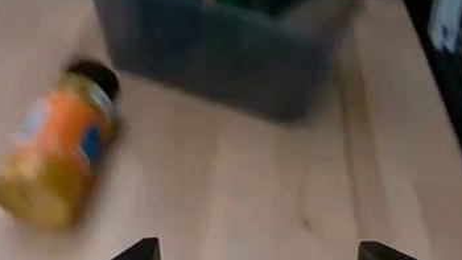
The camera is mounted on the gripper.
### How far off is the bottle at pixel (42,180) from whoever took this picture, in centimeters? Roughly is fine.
It's 23 cm away.

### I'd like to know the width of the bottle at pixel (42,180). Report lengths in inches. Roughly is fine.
Around 2 in across.

